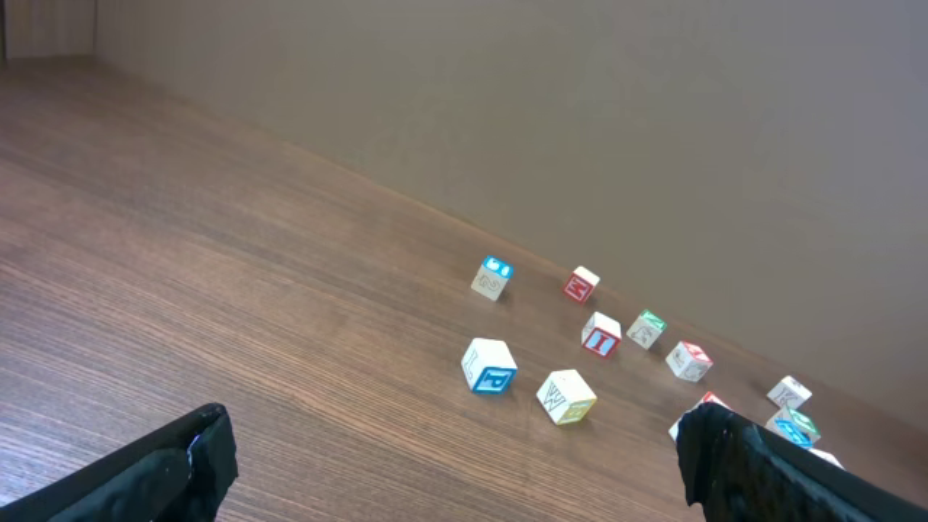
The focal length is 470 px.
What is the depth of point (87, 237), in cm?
33.8
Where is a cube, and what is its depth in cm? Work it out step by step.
Position in the image: (566, 396)
Opposite edges: (549, 376), (582, 418)
Size in pixels = sqrt((582 - 549)^2 + (418 - 376)^2) = 53 px
Actual size ≈ 4.5 cm
Depth = focal length * actual size / size in pixels = 470 * 4.5 / 53 = 39.9 cm
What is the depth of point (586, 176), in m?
0.583
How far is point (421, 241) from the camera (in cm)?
53.8
